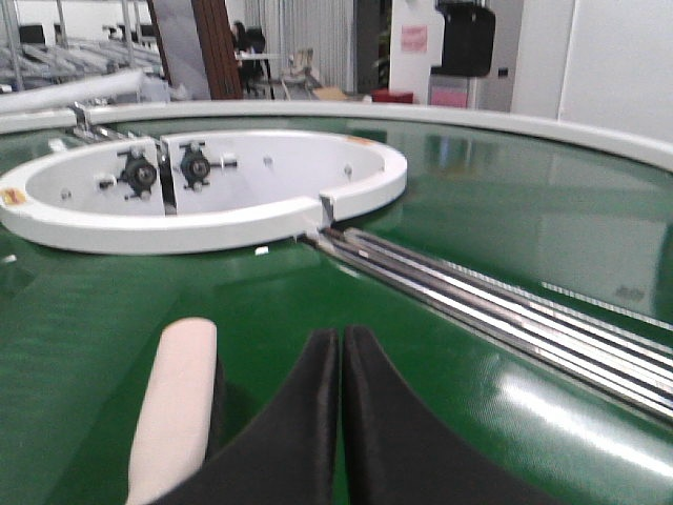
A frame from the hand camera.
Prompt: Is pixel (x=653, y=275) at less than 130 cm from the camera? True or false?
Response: True.

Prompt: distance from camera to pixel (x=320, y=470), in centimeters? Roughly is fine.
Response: Around 7 cm.

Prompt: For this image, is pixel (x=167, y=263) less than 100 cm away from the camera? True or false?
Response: True.

